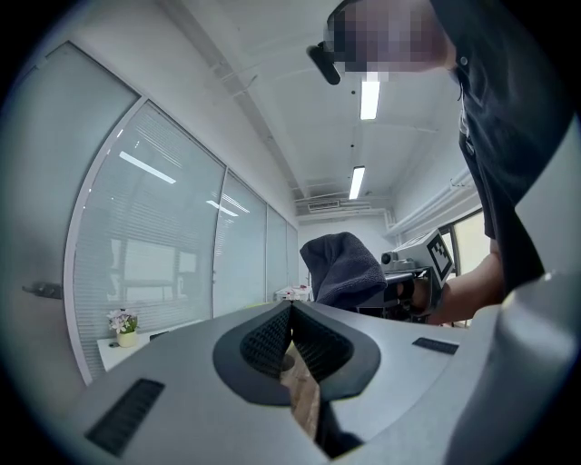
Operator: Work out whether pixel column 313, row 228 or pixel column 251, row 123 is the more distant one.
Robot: pixel column 313, row 228
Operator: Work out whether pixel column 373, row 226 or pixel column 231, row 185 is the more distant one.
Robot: pixel column 373, row 226
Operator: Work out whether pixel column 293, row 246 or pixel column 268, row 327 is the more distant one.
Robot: pixel column 293, row 246
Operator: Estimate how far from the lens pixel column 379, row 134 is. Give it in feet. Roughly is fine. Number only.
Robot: 6
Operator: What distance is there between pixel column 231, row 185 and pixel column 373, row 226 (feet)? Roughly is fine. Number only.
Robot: 12
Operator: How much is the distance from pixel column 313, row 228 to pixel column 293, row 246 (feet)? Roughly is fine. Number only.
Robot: 3
